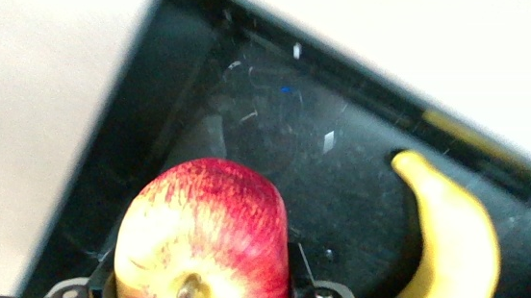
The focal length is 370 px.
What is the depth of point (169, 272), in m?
0.12
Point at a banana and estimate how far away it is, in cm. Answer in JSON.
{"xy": [448, 257], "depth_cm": 20.5}
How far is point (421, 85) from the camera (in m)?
0.24
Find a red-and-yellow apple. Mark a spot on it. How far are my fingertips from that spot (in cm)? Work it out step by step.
Where the fingertips would meet: pixel (207, 271), depth ≈ 16.4 cm
Red-and-yellow apple: pixel (200, 257), depth ≈ 12.2 cm
Ahead = object depth - fingertip depth = 12.2 - 16.4 = -4.2 cm
Right of the fingertips ≈ 0.0 cm
Down from the fingertips ≈ -2.1 cm
Straight-line distance = sqrt(ahead^2 + right^2 + down^2) = sqrt((-4.2)^2 + 0.0^2 + (-2.1)^2) = 4.7 cm
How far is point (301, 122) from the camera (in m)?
0.25
